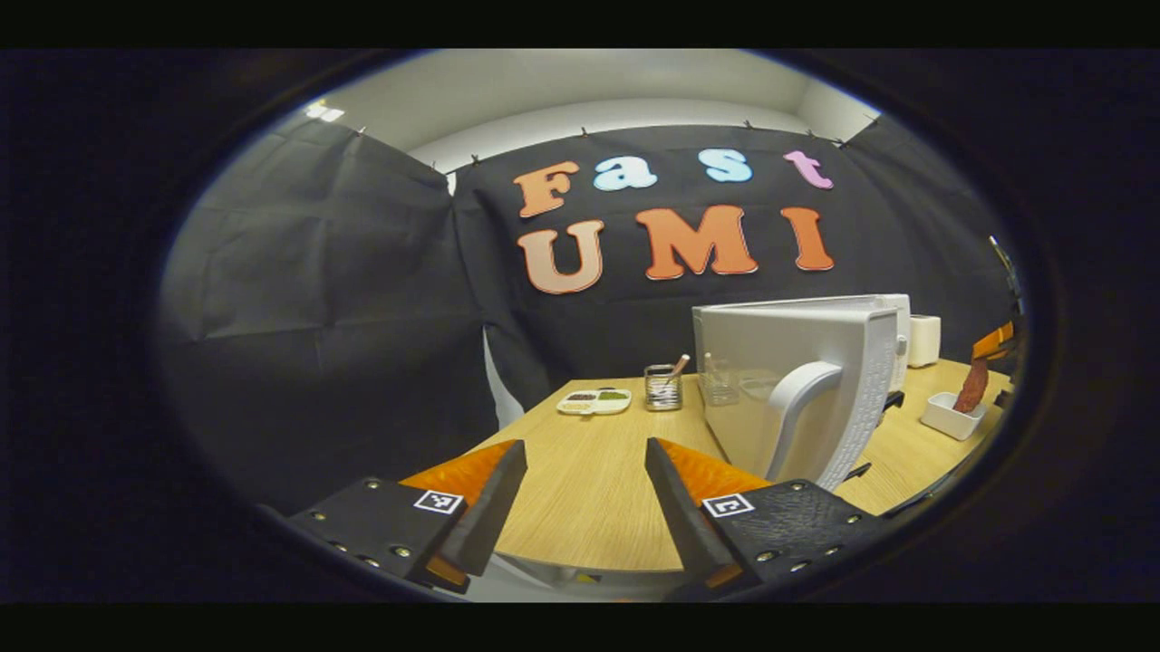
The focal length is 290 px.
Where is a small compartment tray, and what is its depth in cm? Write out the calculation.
Position in the image: (594, 400)
Edge pixels: (559, 401), (631, 401)
Apparent span = 631 - 559 = 72 px
Real span ≈ 17.8 cm
Distance from the camera = focal length · real span / apparent span = 290 · 17.8 / 72 = 71.7 cm
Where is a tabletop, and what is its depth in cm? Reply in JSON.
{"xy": [589, 480], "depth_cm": 34.7}
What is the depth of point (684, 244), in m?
0.925
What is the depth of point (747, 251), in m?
0.861
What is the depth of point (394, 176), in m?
0.898
